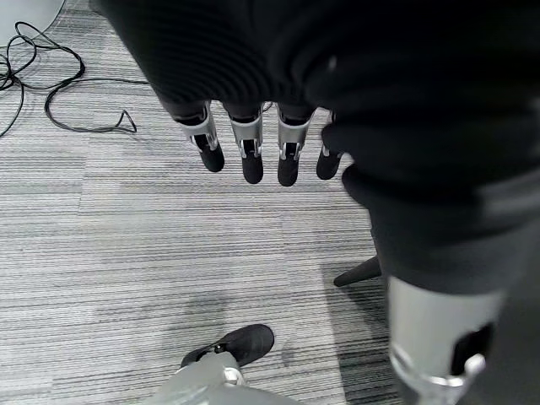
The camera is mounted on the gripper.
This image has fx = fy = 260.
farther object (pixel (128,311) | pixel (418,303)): pixel (128,311)
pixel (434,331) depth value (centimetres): 8.8
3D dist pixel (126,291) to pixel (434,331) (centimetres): 56.6
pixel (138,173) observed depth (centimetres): 61.8
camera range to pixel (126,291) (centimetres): 52.1
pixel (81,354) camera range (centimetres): 46.9
